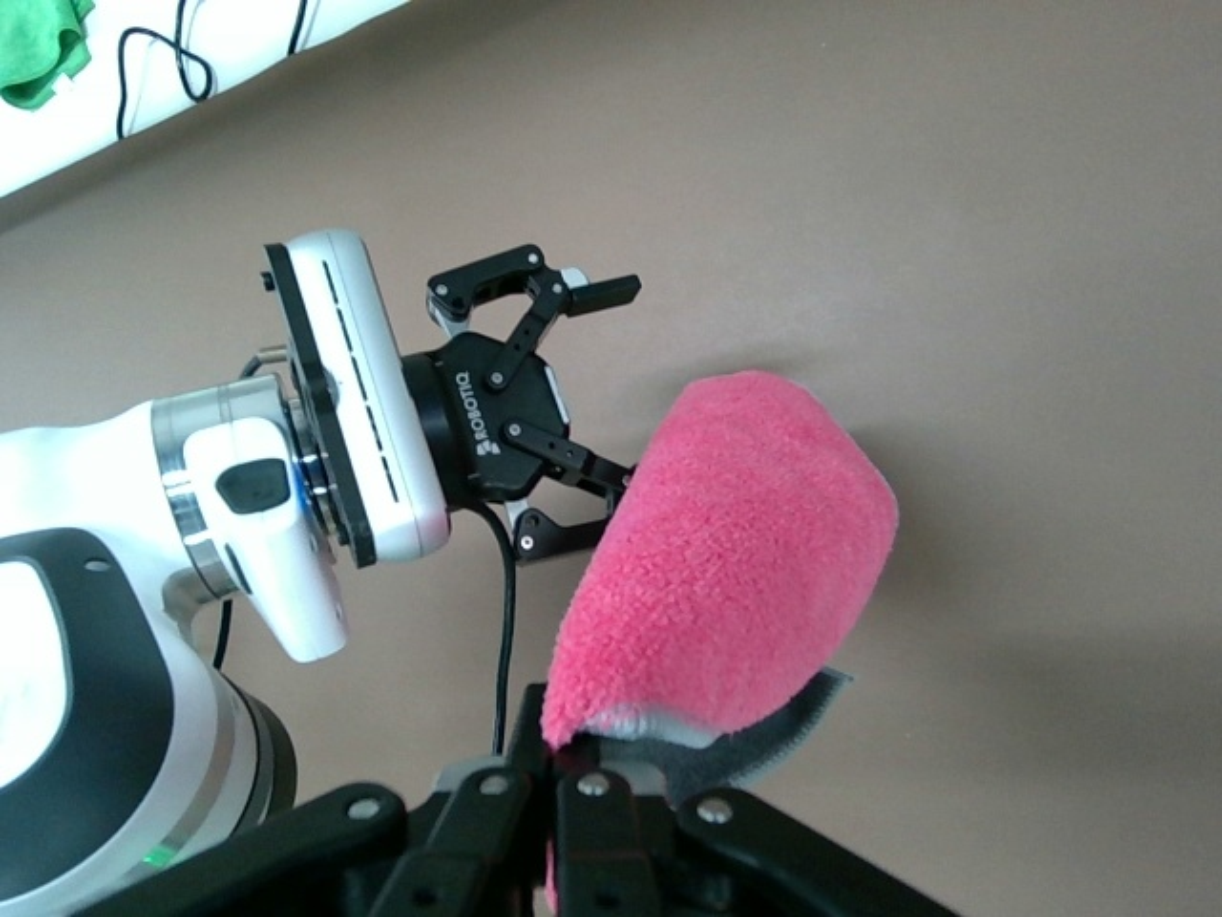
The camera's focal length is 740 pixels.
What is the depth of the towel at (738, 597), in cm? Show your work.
Real span ≈ 6.2 cm
Endpoints: (606, 531), (839, 647)
Span in pixels = sqrt((839 - 606)^2 + (647 - 531)^2) = 260 px
Distance = focal length * real span / span in pixels = 740 * 6.2 / 260 = 17.6 cm
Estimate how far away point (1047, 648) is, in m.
0.47
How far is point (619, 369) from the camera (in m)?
0.57
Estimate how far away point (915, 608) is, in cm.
49.6
